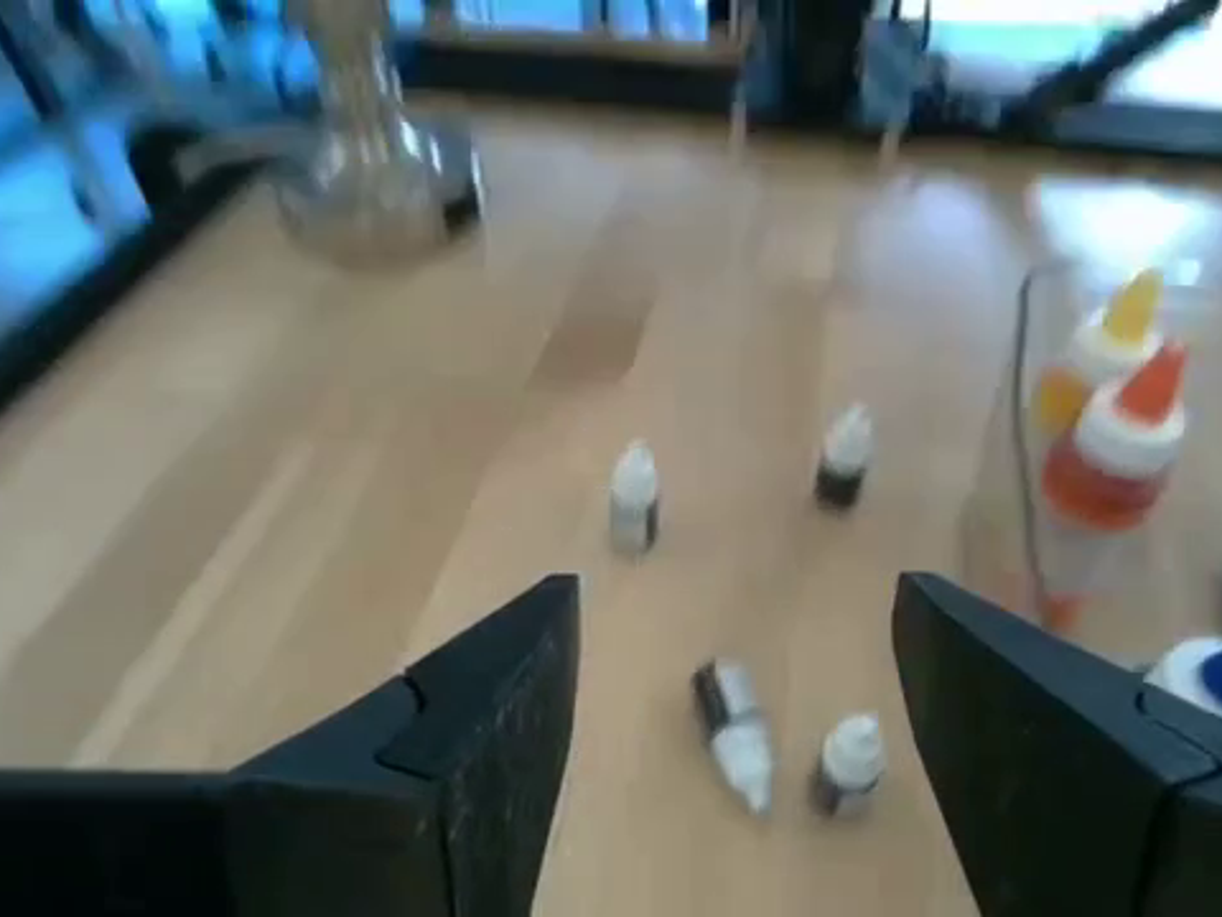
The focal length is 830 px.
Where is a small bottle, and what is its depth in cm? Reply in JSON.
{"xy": [721, 686], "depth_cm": 27.7}
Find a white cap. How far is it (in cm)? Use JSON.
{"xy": [851, 750], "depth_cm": 24.1}
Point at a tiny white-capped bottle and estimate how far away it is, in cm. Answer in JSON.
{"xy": [637, 467], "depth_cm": 31.7}
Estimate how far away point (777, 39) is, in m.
0.624
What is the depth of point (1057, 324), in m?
0.446
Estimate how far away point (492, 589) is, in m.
0.327
